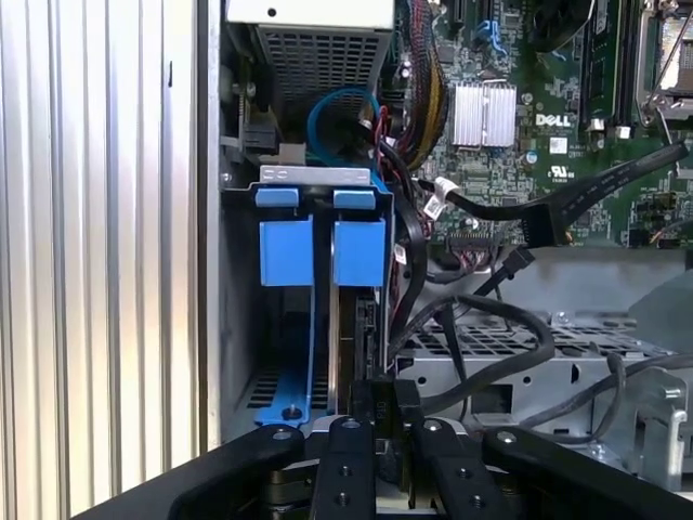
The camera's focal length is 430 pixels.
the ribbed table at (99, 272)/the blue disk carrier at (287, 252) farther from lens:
the ribbed table
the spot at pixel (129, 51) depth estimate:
312 mm
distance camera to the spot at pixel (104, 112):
314 mm
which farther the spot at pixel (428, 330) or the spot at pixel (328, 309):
the spot at pixel (428, 330)
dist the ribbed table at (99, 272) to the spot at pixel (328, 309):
220 mm
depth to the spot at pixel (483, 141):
303 mm
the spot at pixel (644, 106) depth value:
311 mm
